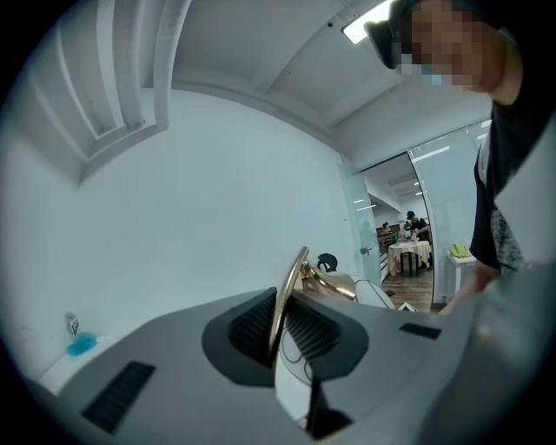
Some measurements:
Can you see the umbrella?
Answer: nope
